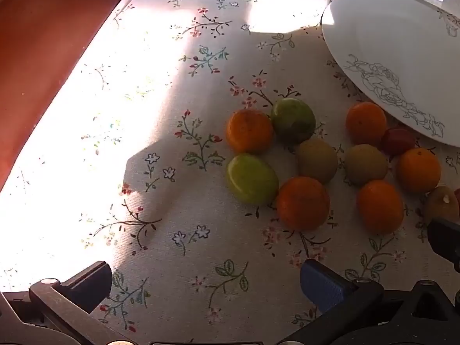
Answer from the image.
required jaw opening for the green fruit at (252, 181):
3.4 centimetres
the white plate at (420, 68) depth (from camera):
19.9 centimetres
